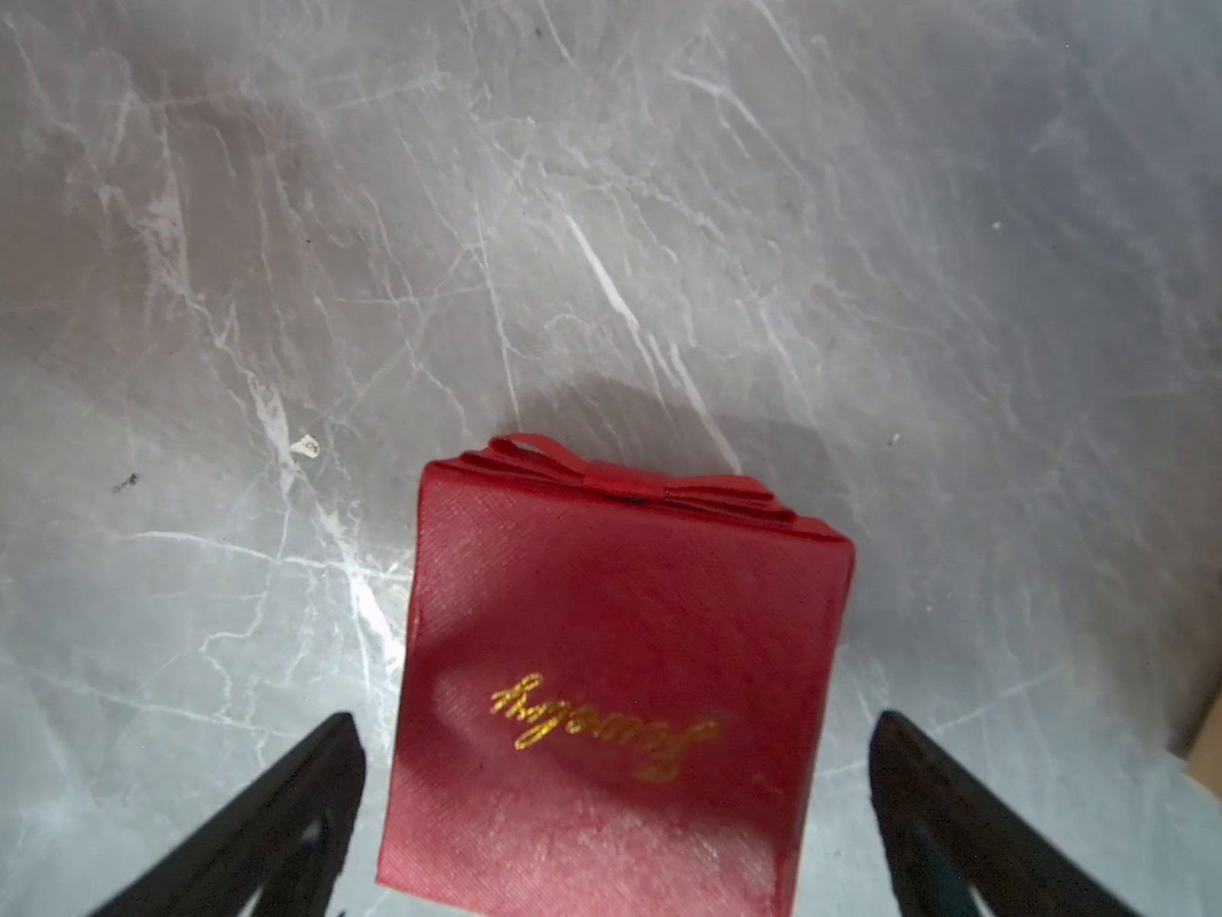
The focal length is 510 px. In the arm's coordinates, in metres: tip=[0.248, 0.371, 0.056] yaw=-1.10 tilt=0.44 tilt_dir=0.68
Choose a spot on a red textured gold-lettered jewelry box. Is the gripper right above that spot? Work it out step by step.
Red textured gold-lettered jewelry box: at (626, 606)
Going straight down, the gripper lands at: (619, 723)
Gap right in the image: about 0.001 m
Gap up in the image: about 0.022 m
Image right, in the arm's axes = (cos(yaw), sin(yaw)) = (cos(-1.10), sin(-1.10)) = (0.454, -0.891)
Image up, in the arm's axes = (-sin(yaw), cos(yaw)) = (0.891, 0.454)
Move = gap right * image right + gap up * image up = 0.001 * (0.454, -0.891) + 0.022 * (0.891, 0.454) = (0.020, 0.009) m
New position = tip + move = (0.248, 0.371) + (0.020, 0.009) = (0.268, 0.380) m
Length of the move = sqrt(0.020^2 + 0.009^2) = 0.022 m
Lined up (within 0.02 m)? 0.022 >= 0.02, so no
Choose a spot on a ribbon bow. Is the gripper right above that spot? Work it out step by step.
Ribbon bow: at (540, 460)
Going straight down, the gripper lands at: (619, 723)
Gap right in the image: about -0.018 m
Gap up in the image: about 0.048 m
Image right, in the arm's axes = (cos(yaw), sin(yaw)) = (cos(-1.10), sin(-1.10)) = (0.454, -0.891)
Image up, in the arm's axes = (-sin(yaw), cos(yaw)) = (0.891, 0.454)
Move = gap right * image right + gap up * image up = -0.018 * (0.454, -0.891) + 0.048 * (0.891, 0.454) = (0.035, 0.038) m
New position = tip + move = (0.248, 0.371) + (0.035, 0.038) = (0.283, 0.409) m
Length of the move = sqrt(0.035^2 + 0.038^2) = 0.052 m
Lined up (within 0.02 m)? 0.052 >= 0.02, so no
